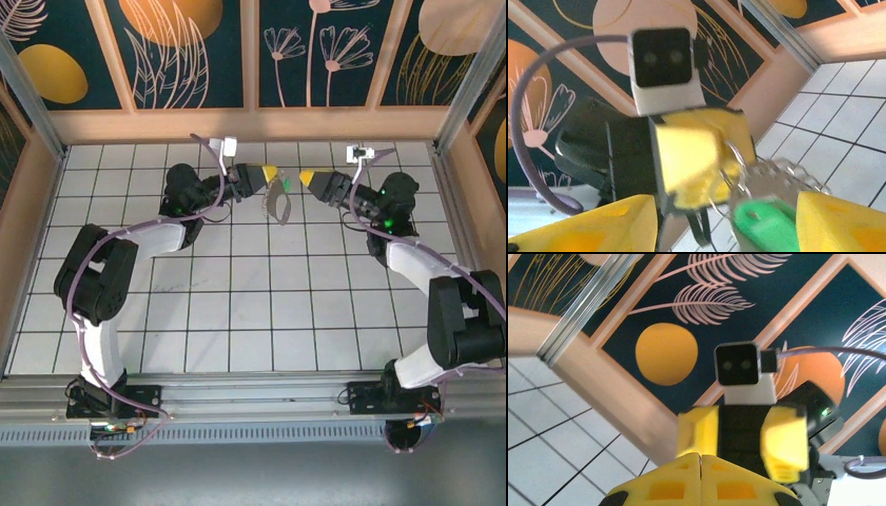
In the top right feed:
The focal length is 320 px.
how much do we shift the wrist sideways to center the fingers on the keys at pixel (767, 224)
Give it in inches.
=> Right by 0.7 inches
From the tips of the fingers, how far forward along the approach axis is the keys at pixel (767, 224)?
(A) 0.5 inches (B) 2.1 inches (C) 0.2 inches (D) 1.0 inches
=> D
